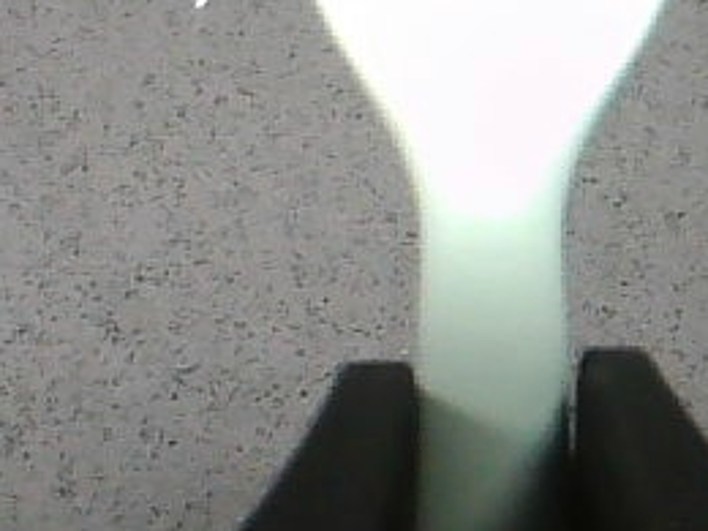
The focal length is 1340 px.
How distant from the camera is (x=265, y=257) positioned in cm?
46.4

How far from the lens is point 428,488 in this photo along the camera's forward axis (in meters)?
0.111

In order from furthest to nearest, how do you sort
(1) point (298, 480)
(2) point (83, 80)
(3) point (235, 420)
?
(2) point (83, 80) → (3) point (235, 420) → (1) point (298, 480)

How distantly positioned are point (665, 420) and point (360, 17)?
4.0 cm

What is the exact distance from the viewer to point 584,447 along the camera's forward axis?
4.23 inches

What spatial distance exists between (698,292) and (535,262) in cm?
36.9

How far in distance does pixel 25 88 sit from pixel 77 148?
3.1 centimetres

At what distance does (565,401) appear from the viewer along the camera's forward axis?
0.363 ft

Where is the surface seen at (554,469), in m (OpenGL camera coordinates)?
(0.016, -0.016, -0.110)

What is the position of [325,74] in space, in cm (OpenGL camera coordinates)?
(-1.1, 6.9, -49.0)

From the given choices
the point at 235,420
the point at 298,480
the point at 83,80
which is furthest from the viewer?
the point at 83,80

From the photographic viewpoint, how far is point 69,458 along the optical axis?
0.439 m

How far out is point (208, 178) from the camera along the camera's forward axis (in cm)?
47.5

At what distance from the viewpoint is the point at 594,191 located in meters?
0.474

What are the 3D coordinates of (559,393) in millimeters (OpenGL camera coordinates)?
(17, -10, -110)

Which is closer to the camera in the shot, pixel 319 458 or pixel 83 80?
pixel 319 458

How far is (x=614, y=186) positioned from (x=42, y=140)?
201 millimetres

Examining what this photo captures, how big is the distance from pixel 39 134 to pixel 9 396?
0.093 metres

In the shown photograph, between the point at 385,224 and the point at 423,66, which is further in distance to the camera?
the point at 385,224

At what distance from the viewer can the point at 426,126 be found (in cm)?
10.4

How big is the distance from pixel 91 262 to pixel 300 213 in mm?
71

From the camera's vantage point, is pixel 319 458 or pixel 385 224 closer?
pixel 319 458

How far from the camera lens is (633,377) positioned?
11.2 cm
